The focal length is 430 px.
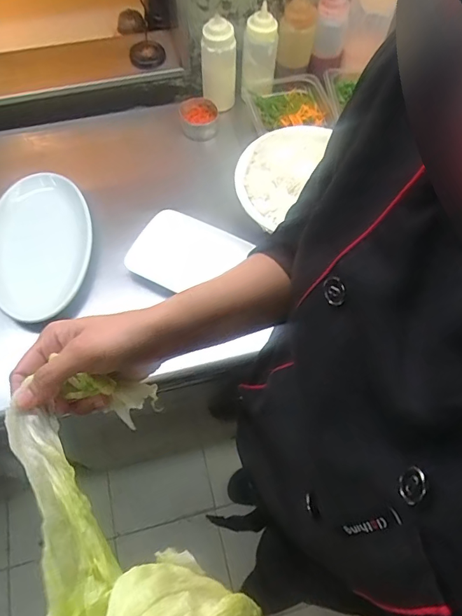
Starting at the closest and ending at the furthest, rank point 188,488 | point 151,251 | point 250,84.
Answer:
point 151,251
point 250,84
point 188,488

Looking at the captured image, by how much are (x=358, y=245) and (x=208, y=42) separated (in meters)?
0.625

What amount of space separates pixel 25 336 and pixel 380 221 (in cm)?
58.8

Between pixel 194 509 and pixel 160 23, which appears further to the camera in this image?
pixel 194 509

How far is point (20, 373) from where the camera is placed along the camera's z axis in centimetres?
31.8

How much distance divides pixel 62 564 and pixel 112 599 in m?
0.037

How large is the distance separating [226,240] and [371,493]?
1.725ft

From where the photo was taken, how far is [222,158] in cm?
81.0

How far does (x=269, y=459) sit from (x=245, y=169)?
0.500m

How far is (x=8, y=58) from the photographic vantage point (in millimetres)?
811

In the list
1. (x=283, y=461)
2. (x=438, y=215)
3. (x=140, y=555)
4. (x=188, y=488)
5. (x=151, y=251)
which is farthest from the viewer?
(x=188, y=488)

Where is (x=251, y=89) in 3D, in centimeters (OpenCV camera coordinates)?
(3.6, -39.7, 78.2)

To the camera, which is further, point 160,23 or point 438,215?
point 160,23

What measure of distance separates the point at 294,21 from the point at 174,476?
1154 millimetres

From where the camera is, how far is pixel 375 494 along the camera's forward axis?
21.6 cm

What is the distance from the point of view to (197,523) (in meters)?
1.179

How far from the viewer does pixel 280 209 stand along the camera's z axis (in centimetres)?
65.7

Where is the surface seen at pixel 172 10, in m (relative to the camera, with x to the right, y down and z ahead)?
(-0.112, -0.570, 0.825)

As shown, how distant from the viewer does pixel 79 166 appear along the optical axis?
0.850 metres

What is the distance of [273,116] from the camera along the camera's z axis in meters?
0.803

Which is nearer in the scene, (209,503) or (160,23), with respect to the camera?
(160,23)

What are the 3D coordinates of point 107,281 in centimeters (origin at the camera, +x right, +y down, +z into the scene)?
(-19.8, -4.2, 69.2)

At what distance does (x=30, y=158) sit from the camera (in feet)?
2.642
